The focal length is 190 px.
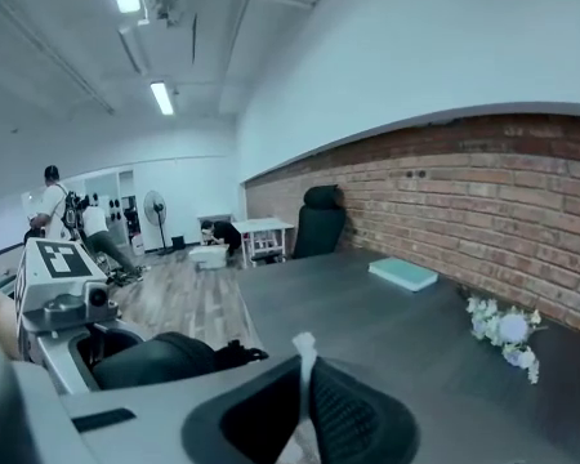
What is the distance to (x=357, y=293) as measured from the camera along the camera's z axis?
2.029 feet

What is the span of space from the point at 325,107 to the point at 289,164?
1004mm

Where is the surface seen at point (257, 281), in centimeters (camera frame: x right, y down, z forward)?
(-13.5, 19.7, 76.0)

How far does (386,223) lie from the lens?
1003 mm

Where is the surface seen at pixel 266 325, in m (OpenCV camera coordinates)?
(-0.068, 0.249, 0.483)

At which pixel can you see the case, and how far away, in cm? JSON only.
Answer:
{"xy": [405, 273], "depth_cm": 67.8}

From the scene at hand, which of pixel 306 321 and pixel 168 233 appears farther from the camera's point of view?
pixel 168 233

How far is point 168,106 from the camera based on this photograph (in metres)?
3.02

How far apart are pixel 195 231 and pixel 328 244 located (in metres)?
4.00

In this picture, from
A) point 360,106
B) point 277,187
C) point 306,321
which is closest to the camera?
point 306,321

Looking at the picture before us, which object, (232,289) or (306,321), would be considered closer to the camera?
(306,321)

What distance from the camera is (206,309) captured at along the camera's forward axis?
6.120ft

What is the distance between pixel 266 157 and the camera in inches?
97.12

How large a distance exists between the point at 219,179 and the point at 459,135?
458.9 centimetres

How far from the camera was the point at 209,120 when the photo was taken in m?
4.21

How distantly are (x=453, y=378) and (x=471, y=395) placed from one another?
51 millimetres

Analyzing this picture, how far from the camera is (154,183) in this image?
401.1cm

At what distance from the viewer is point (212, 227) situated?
3562mm
